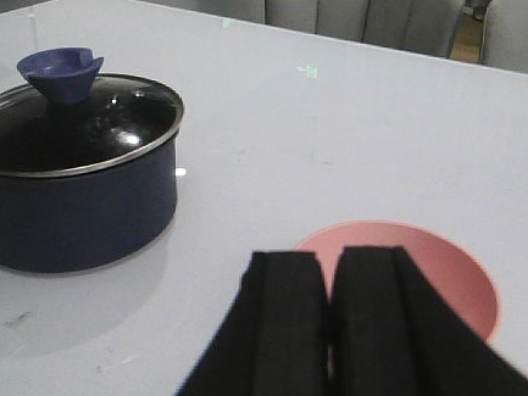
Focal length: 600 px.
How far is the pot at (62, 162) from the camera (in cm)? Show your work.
True size ≈ 16.8 cm
Edges: (35, 270), (87, 50)
Size in the image = √((87 − 35)² + (270 − 50)²) = 226 px
Distance from the camera = focal length × true size / size in the image = 600 × 16.8 / 226 = 44.6 cm
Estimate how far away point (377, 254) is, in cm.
10.9
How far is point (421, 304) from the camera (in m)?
0.09
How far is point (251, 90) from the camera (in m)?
0.78
